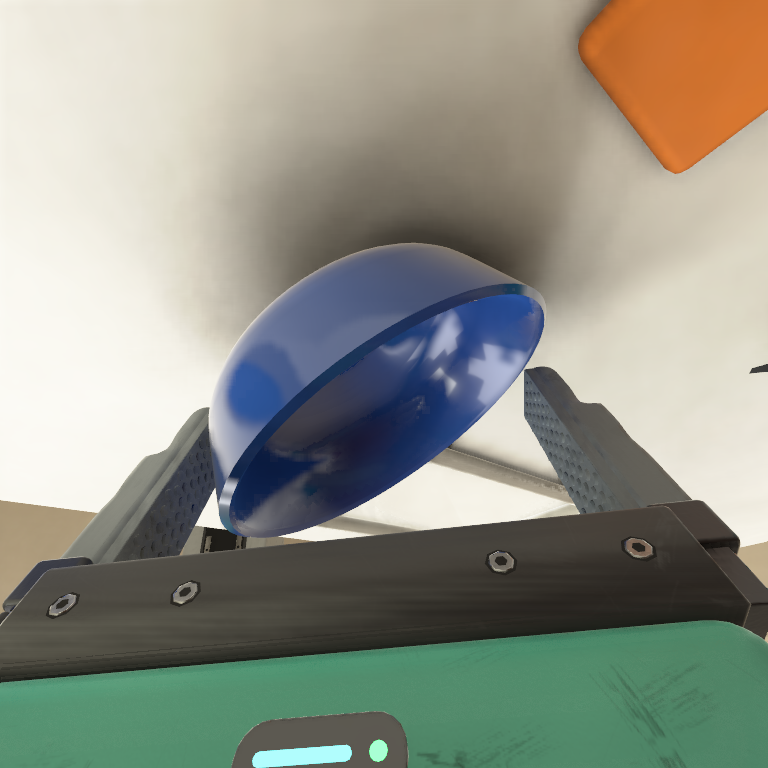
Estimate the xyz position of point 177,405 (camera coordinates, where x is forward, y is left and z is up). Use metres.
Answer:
(0.206, 0.097, -0.010)

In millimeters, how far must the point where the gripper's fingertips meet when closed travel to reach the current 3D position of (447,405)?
32

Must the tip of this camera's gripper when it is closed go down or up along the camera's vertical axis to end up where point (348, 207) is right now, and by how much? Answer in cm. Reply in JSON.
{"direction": "up", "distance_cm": 6.1}

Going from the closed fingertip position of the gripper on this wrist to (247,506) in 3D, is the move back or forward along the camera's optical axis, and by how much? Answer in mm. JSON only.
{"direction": "back", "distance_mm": 36}

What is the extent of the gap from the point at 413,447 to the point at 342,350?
4.09 inches

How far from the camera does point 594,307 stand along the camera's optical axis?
0.17 metres

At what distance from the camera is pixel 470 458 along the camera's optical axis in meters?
0.27

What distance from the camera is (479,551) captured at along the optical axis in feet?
0.23

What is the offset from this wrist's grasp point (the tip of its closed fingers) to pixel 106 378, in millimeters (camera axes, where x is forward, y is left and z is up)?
(21, 113, 12)

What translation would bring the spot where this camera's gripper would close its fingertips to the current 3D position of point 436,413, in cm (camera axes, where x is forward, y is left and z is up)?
(1.5, -2.5, -0.2)

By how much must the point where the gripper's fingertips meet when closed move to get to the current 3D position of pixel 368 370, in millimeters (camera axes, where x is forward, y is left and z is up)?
(8, 2, 15)

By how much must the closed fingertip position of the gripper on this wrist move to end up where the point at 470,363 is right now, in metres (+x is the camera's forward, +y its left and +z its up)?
(0.003, -0.037, 0.018)

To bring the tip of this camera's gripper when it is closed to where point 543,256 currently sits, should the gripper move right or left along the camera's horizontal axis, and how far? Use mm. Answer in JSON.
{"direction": "right", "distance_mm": 57}

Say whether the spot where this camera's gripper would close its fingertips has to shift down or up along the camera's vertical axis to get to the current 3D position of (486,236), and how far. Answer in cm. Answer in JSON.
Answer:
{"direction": "up", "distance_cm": 5.7}

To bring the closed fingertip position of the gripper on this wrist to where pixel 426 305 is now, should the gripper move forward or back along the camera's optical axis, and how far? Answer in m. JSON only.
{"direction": "back", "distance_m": 0.078}

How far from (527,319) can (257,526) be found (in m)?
0.10

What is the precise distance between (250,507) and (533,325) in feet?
0.33

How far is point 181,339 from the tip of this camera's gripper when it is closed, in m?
0.08

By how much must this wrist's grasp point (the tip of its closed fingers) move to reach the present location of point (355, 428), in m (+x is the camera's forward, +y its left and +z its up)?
(0.015, 0.008, -0.008)

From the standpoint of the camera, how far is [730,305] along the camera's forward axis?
0.572ft
